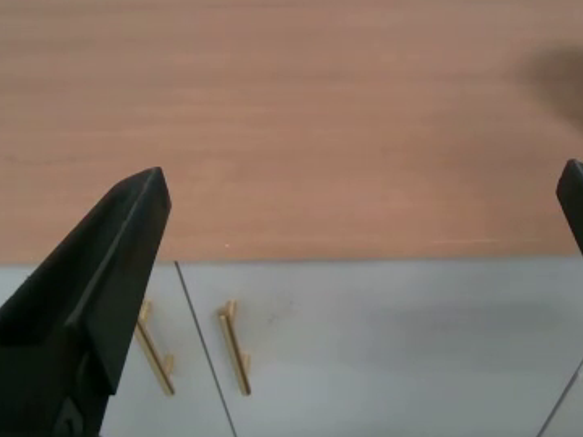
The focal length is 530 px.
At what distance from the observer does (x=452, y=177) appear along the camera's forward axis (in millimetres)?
458

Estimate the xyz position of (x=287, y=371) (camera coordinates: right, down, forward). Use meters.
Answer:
(-0.005, 0.164, 0.570)

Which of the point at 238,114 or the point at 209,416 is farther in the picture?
the point at 209,416

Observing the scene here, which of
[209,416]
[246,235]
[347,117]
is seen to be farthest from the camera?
[209,416]

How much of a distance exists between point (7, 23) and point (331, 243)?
2.013ft

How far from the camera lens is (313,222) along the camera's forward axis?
429 mm

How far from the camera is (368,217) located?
16.85 inches

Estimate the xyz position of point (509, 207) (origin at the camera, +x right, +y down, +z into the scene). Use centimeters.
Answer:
(18.1, -0.9, 42.7)

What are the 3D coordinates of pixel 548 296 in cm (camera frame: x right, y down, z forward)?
(22.9, 7.1, 45.7)

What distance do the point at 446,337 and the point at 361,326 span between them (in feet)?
0.290

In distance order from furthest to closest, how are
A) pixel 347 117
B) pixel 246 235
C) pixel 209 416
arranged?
pixel 209 416 > pixel 347 117 > pixel 246 235

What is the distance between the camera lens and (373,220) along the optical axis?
1.398ft

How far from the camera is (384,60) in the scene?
617mm

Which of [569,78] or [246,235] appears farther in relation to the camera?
[569,78]

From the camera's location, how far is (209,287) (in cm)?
44.6

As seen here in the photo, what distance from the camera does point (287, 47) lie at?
651 mm

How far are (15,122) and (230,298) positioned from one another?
305 mm

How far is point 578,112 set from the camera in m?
0.521

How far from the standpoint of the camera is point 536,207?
1.394 ft

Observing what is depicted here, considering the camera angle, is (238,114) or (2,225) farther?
(238,114)

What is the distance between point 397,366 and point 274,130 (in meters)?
0.281

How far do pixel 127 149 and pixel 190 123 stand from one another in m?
0.068

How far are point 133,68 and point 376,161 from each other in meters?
0.328
